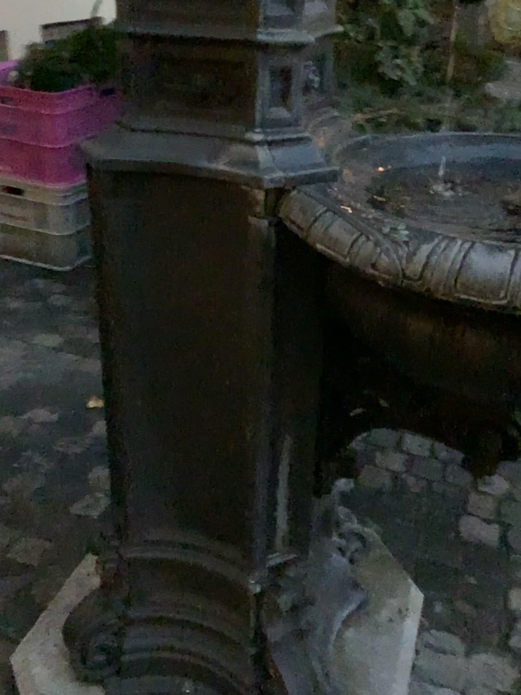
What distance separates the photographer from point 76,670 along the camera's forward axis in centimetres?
139

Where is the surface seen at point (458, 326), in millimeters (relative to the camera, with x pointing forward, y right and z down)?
(868, 223, -24)

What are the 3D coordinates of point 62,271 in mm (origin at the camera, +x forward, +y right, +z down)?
(3089, -790, -305)

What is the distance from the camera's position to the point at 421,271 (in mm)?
787

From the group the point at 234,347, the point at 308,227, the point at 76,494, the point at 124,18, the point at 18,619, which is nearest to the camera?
the point at 308,227

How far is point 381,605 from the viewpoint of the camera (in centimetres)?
155

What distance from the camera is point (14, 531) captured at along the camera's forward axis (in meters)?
1.84

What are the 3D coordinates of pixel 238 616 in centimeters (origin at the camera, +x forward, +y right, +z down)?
(132, -4, 45)

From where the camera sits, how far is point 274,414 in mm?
1123

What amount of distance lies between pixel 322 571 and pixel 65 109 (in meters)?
2.15

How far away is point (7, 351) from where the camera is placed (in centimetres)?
256

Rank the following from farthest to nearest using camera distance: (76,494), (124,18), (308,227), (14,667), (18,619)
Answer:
(76,494)
(18,619)
(14,667)
(124,18)
(308,227)

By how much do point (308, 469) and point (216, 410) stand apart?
0.20m

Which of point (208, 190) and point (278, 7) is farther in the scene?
point (208, 190)

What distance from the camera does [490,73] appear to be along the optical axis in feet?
8.80

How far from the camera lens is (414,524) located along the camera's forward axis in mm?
1966

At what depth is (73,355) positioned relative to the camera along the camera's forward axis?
2560mm

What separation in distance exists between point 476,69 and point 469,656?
196 centimetres

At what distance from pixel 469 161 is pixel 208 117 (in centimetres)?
44

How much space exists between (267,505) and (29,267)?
7.24 ft

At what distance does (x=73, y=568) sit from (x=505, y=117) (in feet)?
5.97

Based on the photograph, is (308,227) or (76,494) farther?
(76,494)
